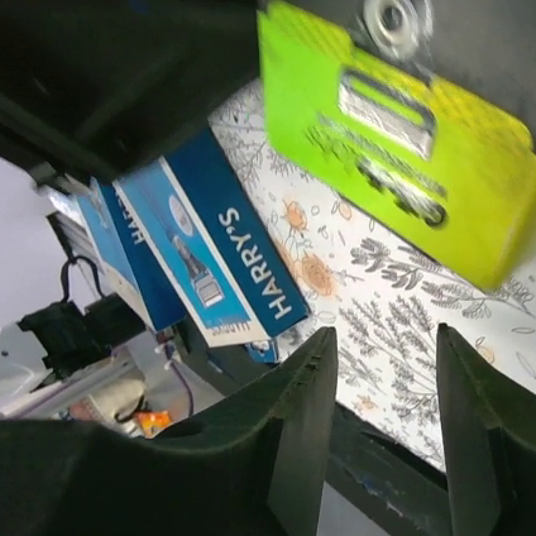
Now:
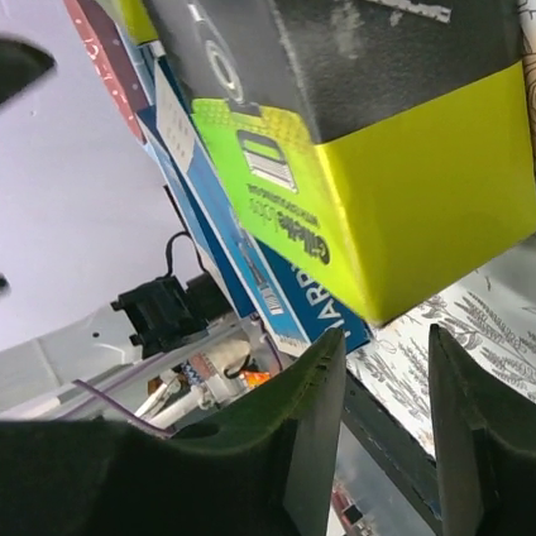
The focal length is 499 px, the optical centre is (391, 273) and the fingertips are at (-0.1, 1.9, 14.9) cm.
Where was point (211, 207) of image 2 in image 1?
[142, 207]
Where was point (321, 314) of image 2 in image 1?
[265, 291]
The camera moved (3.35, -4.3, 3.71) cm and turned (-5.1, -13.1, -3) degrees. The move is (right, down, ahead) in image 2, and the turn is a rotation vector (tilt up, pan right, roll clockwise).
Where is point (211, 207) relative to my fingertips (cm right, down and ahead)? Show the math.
Match in image 1: (142, 207)
Lens distortion: small
With the camera's turn undone = (142, 207) rotated by (5.1, 13.1, 3) degrees = (274, 159)
Parallax in x = 274 - 211 = 63 px
Pixels from centre = 274 - 391 = -117 px
Depth = (focal length * move right - pixels from centre * move ahead) / parallax = (499 * 3.35 - (-117) * 3.71) / 63 = (1671.65 - (-434.07)) / 63 = 2105.72 / 63 = 33.4 cm
Right of the camera = (x - centre x) * depth / focal length = (211 - 391) * 33.4 / 499 = -12.0 cm
Down from the camera = (y - centre y) * depth / focal length = (207 - 273) * 33.4 / 499 = -4.4 cm
From the fingertips = (right, down, depth) - fingertips = (-12.0, -4.4, 33.4) - (-0.1, 1.9, 14.9) = (-11.9, -6.3, 18.5) cm
Between the fingers? no
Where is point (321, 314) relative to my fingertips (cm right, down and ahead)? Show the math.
Match in image 1: (265, 291)
Lens distortion: small
With the camera's turn undone = (265, 291) rotated by (5.1, 13.1, 3) degrees = (382, 243)
Parallax in y = 243 - 314 = -71 px
Pixels from centre = 243 - 273 = -30 px
Depth = (focal length * move down - pixels from centre * move ahead) / parallax = (499 * (-4.3) - (-30) * 3.71) / (-71) = (-2145.7 - (-111.3)) / (-71) = -2034.4 / (-71) = 28.7 cm
Right of the camera = (x - centre x) * depth / focal length = (321 - 391) * 28.7 / 499 = -4.0 cm
Down from the camera = (y - centre y) * depth / focal length = (314 - 273) * 28.7 / 499 = 2.4 cm
From the fingertips = (right, down, depth) - fingertips = (-4.0, 2.4, 28.7) - (-0.1, 1.9, 14.9) = (-3.9, 0.5, 13.8) cm
Between the fingers? no
